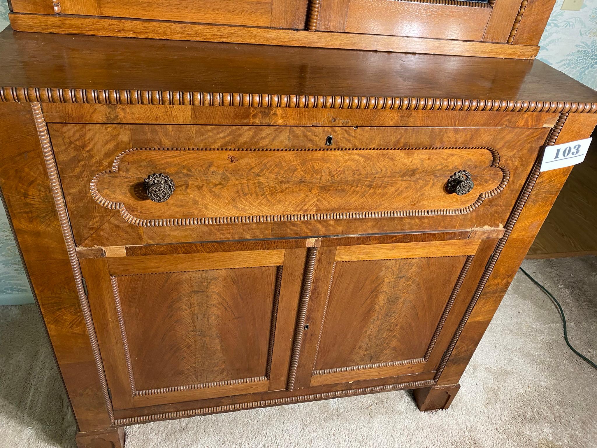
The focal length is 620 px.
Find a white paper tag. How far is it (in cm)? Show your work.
Pixel: (565, 155)
Edge pixels: (541, 164), (590, 143)
Span in the image = √((590 - 541)² + (164 - 143)²) = 53 px
Physical span ≈ 10.2 cm
Distance from the camera = focal length × physical span / span in the image = 620 × 10.2 / 53 = 119.3 cm
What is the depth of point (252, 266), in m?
1.23
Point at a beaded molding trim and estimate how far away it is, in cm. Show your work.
Pixel: (292, 215)
Edge pixels: (95, 197), (501, 192)
Span in the image = √((501 - 95)² + (197 - 192)²) = 406 px
Physical span ≈ 75.8 cm
Distance from the camera = focal length × physical span / span in the image = 620 × 75.8 / 406 = 115.8 cm
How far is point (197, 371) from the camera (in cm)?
138.8
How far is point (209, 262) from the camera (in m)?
1.20
